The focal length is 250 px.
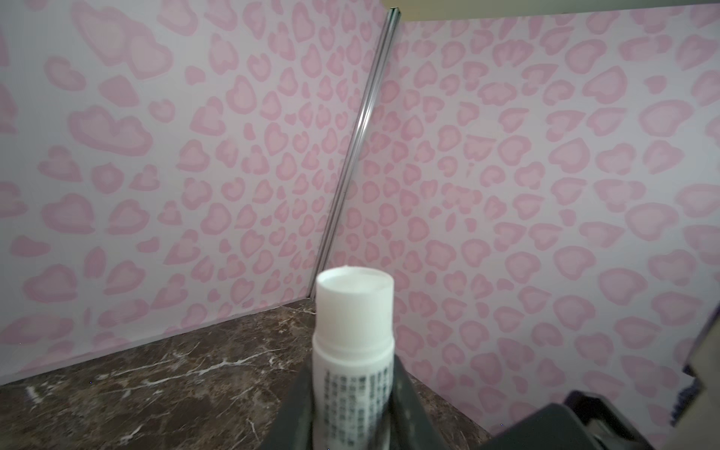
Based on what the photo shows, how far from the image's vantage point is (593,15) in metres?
0.580

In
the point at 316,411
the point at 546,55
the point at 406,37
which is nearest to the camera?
the point at 316,411

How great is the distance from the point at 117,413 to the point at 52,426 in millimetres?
66

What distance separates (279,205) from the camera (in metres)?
0.721

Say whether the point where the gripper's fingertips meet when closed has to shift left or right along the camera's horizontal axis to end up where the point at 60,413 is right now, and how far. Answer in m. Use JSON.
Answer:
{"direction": "left", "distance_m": 0.409}

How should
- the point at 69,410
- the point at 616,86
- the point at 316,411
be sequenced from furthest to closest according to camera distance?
the point at 616,86 → the point at 69,410 → the point at 316,411

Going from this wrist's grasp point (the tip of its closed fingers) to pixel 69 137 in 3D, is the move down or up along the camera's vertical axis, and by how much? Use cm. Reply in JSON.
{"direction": "up", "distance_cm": 17.3}

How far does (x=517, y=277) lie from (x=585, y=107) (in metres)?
0.398

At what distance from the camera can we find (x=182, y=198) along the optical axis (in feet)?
1.702

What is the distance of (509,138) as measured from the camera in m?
0.656

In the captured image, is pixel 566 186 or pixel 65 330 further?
pixel 566 186

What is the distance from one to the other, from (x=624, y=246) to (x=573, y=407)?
62.9 centimetres

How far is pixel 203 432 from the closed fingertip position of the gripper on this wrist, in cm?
45.1

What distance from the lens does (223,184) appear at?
578mm

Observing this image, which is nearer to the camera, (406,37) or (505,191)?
(505,191)

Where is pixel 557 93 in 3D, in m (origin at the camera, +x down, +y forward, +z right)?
(-0.295, 0.608, 0.500)

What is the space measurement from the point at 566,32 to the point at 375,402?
880 mm

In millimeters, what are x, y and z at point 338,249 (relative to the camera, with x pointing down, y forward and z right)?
(87, 922, -46)

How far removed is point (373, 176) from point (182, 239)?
1.876 ft

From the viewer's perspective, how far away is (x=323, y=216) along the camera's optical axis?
89.0cm

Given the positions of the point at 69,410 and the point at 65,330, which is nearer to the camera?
the point at 69,410

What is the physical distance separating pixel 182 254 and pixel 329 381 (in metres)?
0.603

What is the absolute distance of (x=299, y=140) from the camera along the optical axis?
0.710 m

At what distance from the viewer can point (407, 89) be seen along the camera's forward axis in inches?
31.81

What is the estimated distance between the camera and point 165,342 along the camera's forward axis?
20.69 inches

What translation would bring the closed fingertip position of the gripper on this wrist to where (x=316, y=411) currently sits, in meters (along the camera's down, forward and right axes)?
(0.000, -0.020, -0.009)

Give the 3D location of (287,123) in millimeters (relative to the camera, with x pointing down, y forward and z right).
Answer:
(-249, 665, -166)
